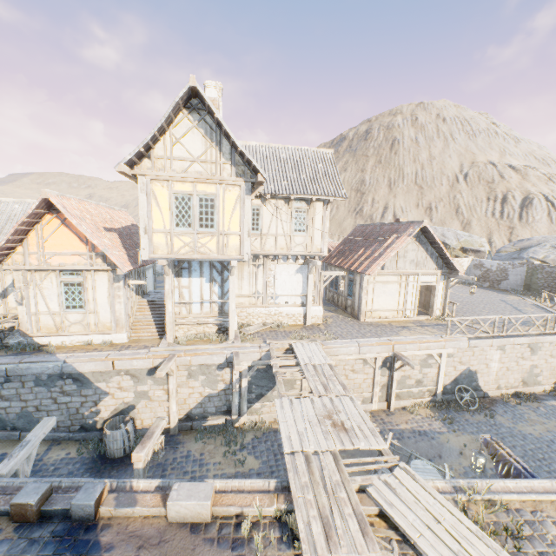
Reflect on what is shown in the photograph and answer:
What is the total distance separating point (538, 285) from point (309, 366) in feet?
95.3

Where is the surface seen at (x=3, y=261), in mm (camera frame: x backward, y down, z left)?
(-11039, -673, 10884)

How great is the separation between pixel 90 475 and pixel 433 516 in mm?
10510

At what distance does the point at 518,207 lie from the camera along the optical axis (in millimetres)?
51625

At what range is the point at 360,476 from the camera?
5.66 metres

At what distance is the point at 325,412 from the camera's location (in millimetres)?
7641

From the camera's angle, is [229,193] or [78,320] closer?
[229,193]

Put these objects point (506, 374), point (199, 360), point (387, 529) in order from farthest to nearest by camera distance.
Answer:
1. point (506, 374)
2. point (199, 360)
3. point (387, 529)

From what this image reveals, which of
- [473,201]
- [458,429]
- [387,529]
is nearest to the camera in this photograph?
[387,529]

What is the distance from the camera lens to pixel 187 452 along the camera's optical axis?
1062cm

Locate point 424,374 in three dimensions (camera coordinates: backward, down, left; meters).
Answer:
(-14.00, 4.88, -7.37)

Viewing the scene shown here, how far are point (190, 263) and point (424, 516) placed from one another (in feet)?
37.7

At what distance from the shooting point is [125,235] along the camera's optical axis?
15070 millimetres

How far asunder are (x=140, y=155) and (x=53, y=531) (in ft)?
32.4

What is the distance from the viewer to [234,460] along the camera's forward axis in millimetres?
9938

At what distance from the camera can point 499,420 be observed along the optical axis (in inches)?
516

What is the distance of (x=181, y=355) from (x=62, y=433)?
5.30 metres

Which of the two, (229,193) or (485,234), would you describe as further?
(485,234)

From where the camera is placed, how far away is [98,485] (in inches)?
200

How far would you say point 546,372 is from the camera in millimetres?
15711

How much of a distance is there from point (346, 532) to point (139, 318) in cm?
1246

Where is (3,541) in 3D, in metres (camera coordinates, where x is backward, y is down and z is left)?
(-4.48, 4.25, 4.43)

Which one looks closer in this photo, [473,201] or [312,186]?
[312,186]
